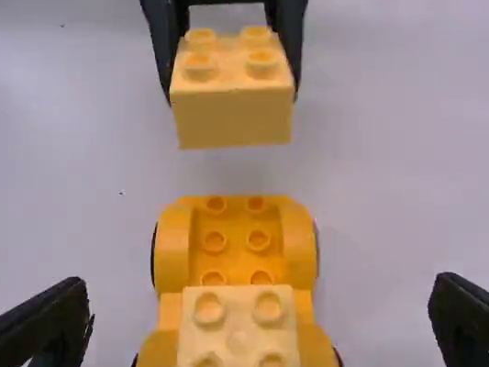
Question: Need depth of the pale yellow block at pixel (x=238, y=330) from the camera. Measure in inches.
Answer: Around 3.9 in.

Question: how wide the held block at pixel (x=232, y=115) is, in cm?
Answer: Somewhere near 3.3 cm.

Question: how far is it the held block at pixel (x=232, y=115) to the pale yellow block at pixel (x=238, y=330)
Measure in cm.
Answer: Around 5.9 cm, point to point.

